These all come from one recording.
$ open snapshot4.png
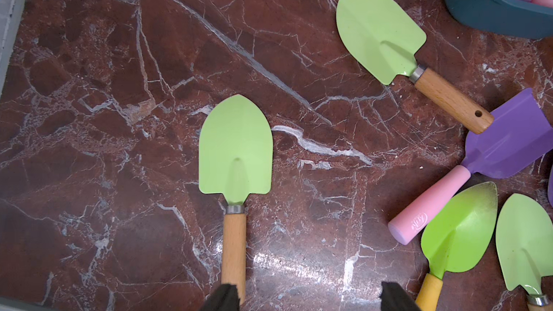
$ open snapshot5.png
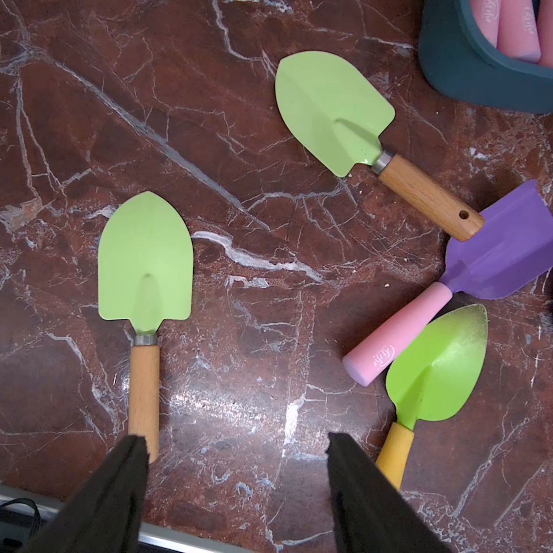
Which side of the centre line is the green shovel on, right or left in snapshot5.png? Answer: Left
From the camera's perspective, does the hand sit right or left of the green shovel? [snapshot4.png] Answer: Left
